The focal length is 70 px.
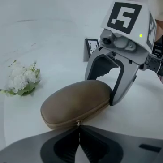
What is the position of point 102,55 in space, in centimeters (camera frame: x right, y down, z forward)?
(4.8, -6.2, 15.4)

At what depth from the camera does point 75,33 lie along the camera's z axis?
462 mm

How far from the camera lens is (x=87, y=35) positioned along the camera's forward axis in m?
0.545

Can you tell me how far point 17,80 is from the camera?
0.152 m

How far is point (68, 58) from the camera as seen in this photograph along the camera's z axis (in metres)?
0.483

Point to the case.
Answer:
[75,102]

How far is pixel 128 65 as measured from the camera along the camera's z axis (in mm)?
107

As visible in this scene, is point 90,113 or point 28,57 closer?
point 90,113

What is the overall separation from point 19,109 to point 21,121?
0.049m

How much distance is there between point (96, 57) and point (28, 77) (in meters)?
0.207

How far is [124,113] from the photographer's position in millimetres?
138

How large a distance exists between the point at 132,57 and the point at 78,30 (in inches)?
20.39

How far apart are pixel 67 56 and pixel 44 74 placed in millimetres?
211

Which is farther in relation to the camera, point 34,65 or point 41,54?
point 41,54

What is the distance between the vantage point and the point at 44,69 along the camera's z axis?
372mm

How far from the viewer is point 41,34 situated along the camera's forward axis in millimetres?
310

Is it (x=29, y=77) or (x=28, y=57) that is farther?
(x=28, y=57)

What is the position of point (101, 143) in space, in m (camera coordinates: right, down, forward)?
(0.021, 0.063, 0.051)
